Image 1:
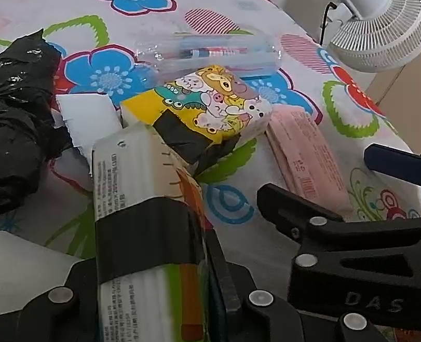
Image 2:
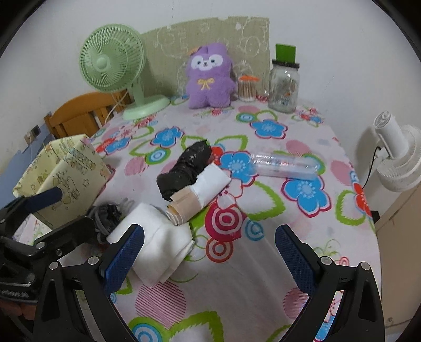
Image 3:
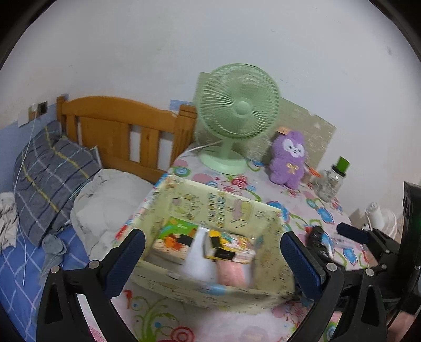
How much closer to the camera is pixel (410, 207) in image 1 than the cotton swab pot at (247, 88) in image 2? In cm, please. 19.6
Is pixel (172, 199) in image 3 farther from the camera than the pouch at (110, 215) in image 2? Yes
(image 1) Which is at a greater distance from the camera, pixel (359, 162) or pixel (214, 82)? pixel (359, 162)
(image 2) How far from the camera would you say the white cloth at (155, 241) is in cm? 15.2
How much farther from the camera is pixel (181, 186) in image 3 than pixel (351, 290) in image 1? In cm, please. 16.2
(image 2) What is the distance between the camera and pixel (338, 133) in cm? 47.4
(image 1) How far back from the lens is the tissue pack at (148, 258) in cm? 8.1
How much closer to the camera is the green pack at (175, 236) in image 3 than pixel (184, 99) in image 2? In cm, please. 26.9
